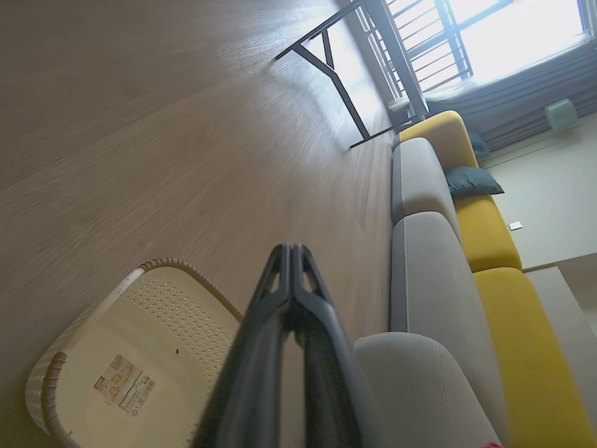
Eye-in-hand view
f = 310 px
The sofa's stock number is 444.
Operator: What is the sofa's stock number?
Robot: The sofa's stock number is 444.
Operator: Which one is more distant from the lens: the seat at column 433, row 385 or the teal pillow at column 472, row 181?
Robot: The teal pillow is deeper.
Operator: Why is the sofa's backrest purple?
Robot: The backrest isn't purple; it's yellow.
Operator: distance between the surface at column 223, row 233 and the teal pillow at column 472, row 181 (metres)?
Robot: It's about 2.369 meters.
Operator: Has the basket at column 178, row 305 got more than 0.2 meters of space between it and the camera?
Robot: yes
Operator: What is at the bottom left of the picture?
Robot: It is a cream-coloured basket with a label inside it.
Operator: How far back from the lens is the surface at column 249, row 163 (metres)?
Robot: 0.886 meters.
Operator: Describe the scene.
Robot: A tilted view shows a room with a wood-look floor and a long grey and yellow sofa along the right side. A cream basket sits on the floor at the lower left, with dark gripper jaws in front of it. A metal-legged piece of furniture stands near a bright window at the top.
